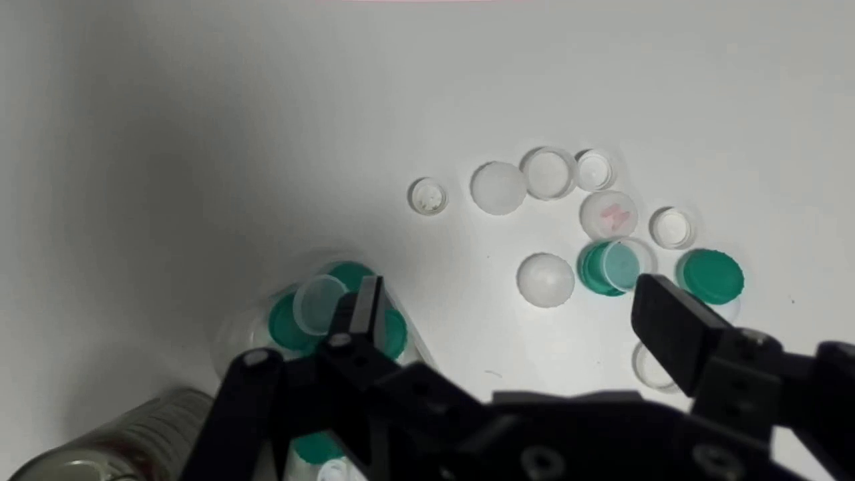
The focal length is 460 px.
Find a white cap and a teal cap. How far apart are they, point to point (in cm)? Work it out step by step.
White cap: at (545, 279), depth ≈ 33.5 cm
Teal cap: at (713, 275), depth ≈ 33.9 cm
Offset in the image plane ≈ 12.5 cm
Depth offset = 33.9 − 33.5 = 0.4 cm
Total distance = √(offset in the image plane² + depth offset²) = √(12.5² + 0.4²) = 12.5 cm
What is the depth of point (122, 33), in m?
0.34
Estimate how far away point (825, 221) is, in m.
0.36
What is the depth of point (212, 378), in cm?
32.6
